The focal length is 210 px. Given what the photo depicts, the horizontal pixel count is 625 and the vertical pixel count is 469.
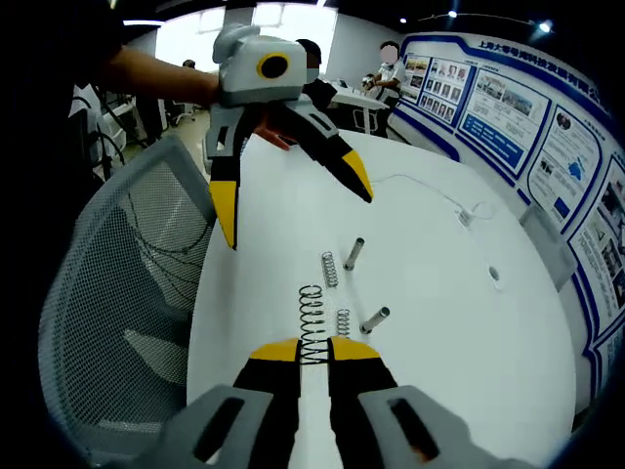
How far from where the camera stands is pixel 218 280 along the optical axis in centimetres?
25.5

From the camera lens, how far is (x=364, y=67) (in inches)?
125.69

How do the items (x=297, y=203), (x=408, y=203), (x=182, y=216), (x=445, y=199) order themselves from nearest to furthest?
(x=182, y=216)
(x=297, y=203)
(x=408, y=203)
(x=445, y=199)

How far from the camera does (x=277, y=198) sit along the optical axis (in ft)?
1.272

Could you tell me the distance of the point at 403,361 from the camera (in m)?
0.218

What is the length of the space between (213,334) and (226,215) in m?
0.161

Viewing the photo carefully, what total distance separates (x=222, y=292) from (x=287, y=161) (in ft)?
1.222

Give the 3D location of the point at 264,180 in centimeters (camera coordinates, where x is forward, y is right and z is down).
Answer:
(42.5, -11.2, -13.4)

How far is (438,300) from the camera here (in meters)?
0.289

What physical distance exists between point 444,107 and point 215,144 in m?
3.510

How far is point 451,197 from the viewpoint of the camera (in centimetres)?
54.6

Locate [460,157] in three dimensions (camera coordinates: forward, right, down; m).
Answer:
(2.133, 1.968, -1.148)

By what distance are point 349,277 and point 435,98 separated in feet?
12.093

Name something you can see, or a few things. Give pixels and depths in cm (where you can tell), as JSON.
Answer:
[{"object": "mesh office chair", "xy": [128, 293]}, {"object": "held spring", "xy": [312, 326], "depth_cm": 23.8}]

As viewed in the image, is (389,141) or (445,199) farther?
(389,141)

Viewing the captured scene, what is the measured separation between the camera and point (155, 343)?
18.6cm

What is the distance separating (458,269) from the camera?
34.4cm

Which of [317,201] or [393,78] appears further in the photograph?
[393,78]
